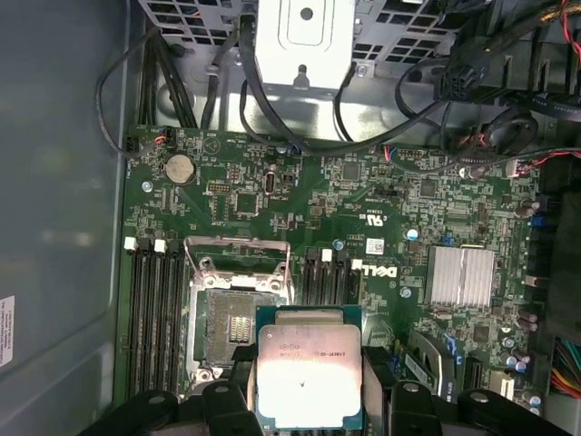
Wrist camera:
the motherboard at (x=300, y=195) observed depth: 26.5 cm
foreground pick, pixel (x=87, y=199) vs pixel (x=132, y=278): pixel (x=87, y=199)
camera-to-pixel (x=475, y=117) distance: 27.3 cm
pixel (x=118, y=217) observed depth: 25.7 cm
viewer distance to pixel (x=512, y=86): 19.0 cm
pixel (x=468, y=54) camera distance: 18.0 cm
